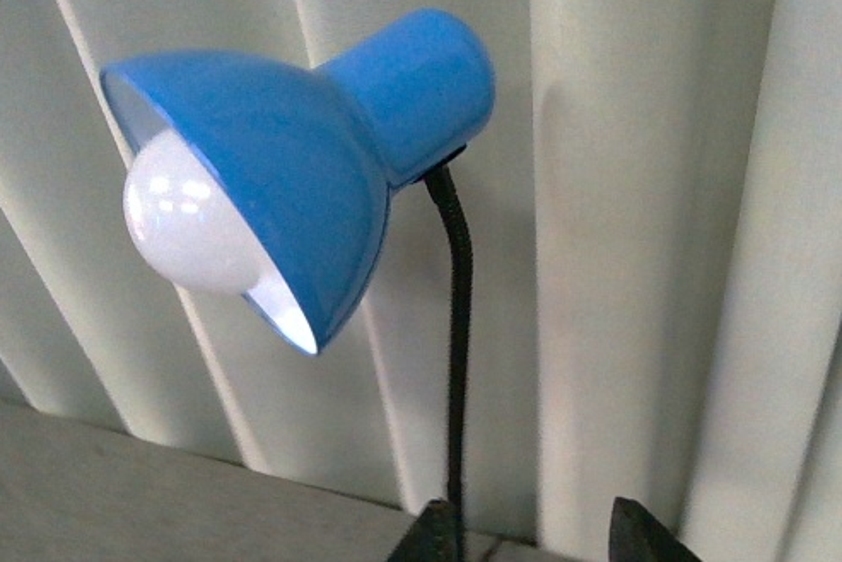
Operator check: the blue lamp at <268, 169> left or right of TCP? left
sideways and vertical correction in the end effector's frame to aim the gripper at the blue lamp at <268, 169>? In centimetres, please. 5.8 centimetres left / 2.6 centimetres up
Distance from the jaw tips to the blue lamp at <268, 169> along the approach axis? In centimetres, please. 10.0 centimetres
